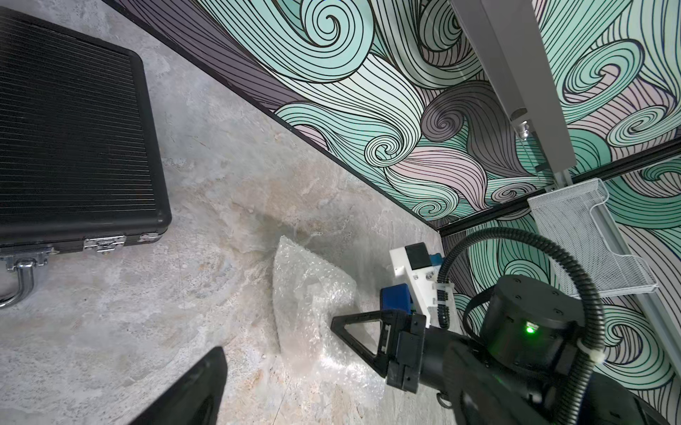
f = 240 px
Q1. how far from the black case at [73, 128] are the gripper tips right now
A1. approx. 0.301m

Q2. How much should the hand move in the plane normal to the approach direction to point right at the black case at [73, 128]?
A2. left: 0.242m, then up: 0.057m

